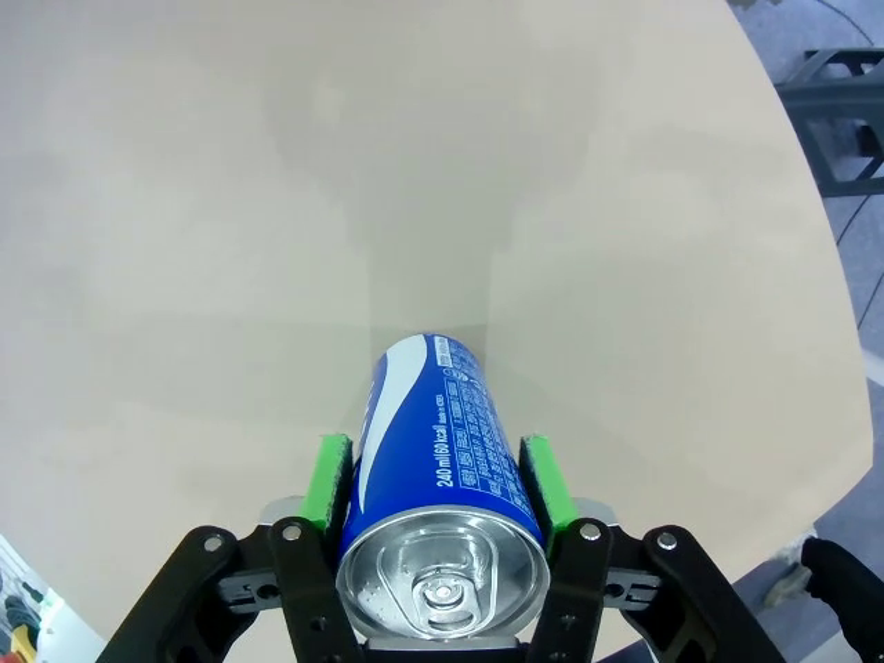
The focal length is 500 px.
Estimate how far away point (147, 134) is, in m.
0.192
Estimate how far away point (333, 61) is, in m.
0.188
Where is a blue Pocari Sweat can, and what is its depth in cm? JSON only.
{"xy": [444, 560], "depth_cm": 10.4}
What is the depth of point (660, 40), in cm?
18.7
